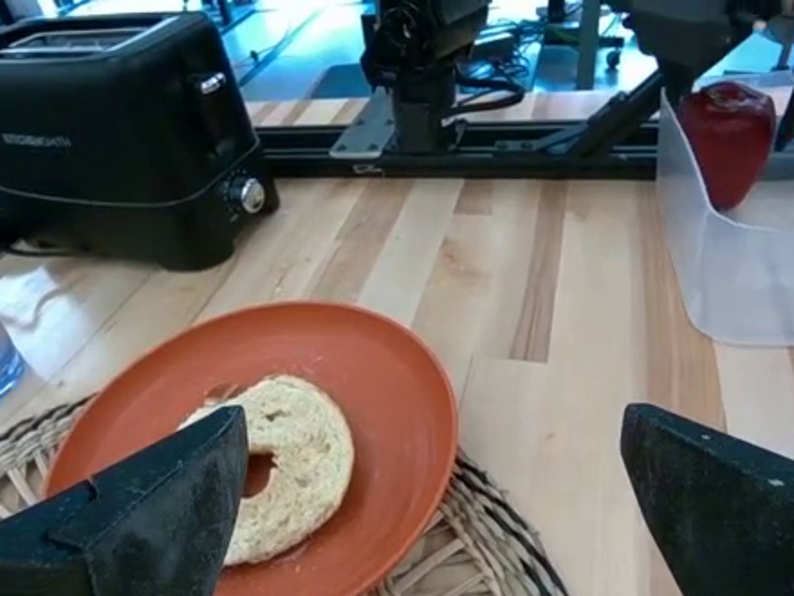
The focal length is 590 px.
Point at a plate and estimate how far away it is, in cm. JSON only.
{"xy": [331, 344], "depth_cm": 33.8}
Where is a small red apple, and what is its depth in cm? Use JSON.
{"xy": [728, 118], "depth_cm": 36.9}
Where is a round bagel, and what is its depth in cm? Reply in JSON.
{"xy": [298, 427], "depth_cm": 28.6}
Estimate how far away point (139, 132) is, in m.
0.40
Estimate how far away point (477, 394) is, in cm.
32.8
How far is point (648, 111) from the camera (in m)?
0.44
